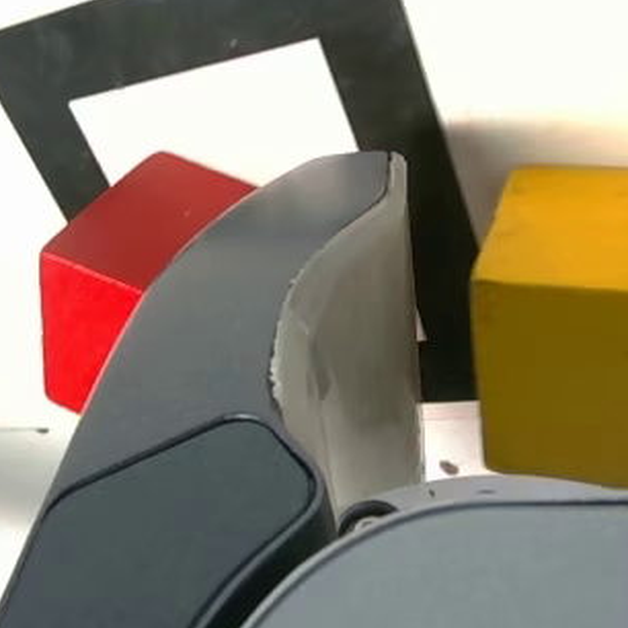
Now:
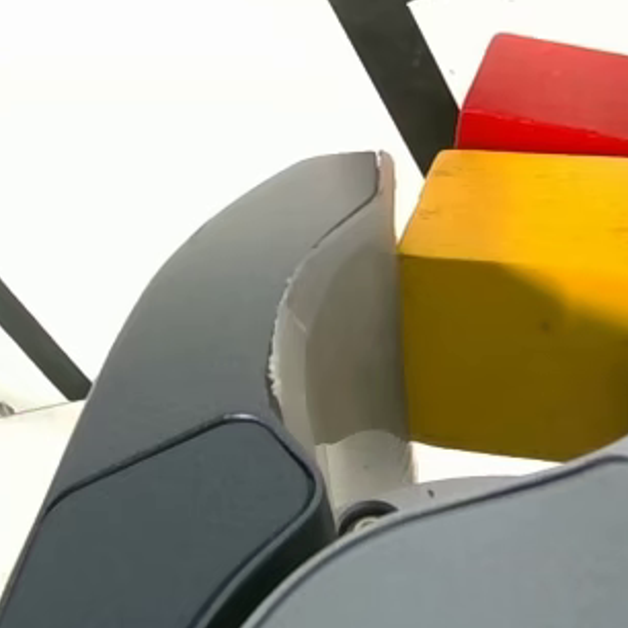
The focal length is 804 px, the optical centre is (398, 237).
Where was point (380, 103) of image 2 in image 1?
[52, 200]
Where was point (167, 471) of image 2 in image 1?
on the gripper
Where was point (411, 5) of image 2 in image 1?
[72, 105]
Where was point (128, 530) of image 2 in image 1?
on the gripper
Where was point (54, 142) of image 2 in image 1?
out of view
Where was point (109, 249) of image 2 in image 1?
out of view
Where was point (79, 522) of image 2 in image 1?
on the gripper
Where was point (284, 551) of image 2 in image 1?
on the gripper
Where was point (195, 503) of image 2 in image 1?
on the gripper
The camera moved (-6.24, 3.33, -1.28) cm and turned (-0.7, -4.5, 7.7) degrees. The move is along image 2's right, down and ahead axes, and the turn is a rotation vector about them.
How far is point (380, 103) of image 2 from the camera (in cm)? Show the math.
Match in image 1: (52, 200)
Lens distortion: small
With the camera's turn undone = (52, 200) rotated by (0.7, 4.5, -7.7) degrees = (122, 233)
Shift in x = 122 − 380 = -258 px
Pixels from centre = 122 − 398 = -276 px
Depth = (focal length × move right − pixels from centre × move ahead) ÷ shift = (804 × (-6.24) − (-276) × (-1.28)) ÷ (-258) = (-5016.96 − 353.28) ÷ (-258) = -5370.24 ÷ (-258) = 20.8 cm
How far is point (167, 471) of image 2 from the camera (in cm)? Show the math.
Match in image 1: it moves with the camera, so can't triangulate
Depth ≈ 7.1 cm
